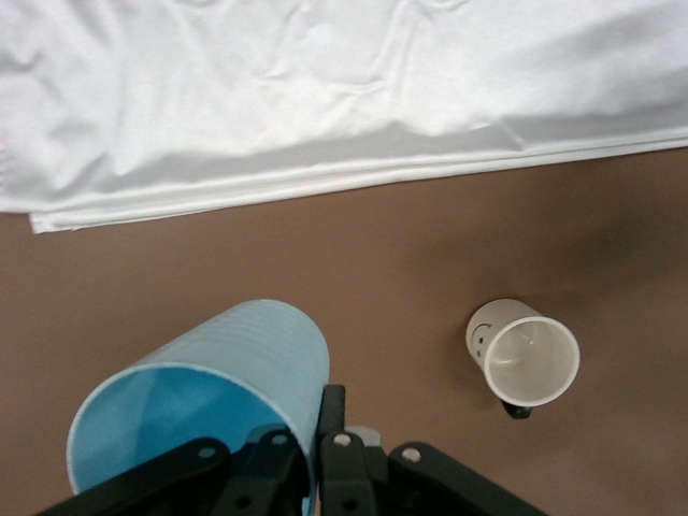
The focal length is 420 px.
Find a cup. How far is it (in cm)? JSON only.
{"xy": [527, 354], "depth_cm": 47.2}
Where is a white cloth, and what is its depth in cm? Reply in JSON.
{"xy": [161, 108], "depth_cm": 44.2}
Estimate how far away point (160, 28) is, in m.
0.430
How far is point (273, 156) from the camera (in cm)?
44.8
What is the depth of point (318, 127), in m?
0.444
